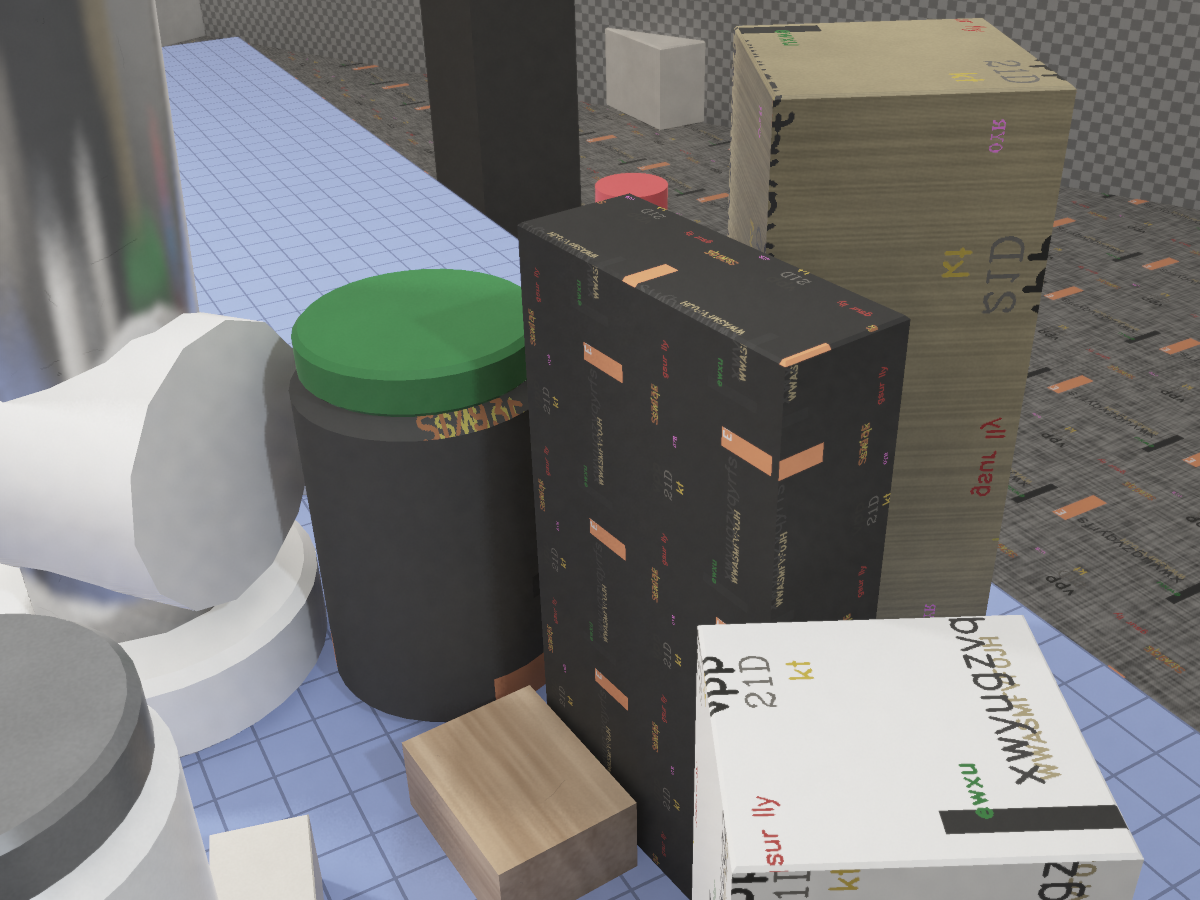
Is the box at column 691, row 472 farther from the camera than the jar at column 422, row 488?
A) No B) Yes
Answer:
A)
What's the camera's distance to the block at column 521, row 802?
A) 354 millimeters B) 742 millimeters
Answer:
A)
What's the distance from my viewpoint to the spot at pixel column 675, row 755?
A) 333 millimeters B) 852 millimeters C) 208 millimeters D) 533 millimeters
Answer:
A)
